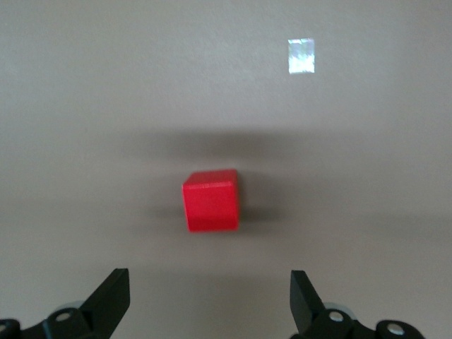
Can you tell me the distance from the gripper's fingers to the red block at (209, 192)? about 91 mm
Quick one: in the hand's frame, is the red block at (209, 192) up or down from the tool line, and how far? up 38 mm
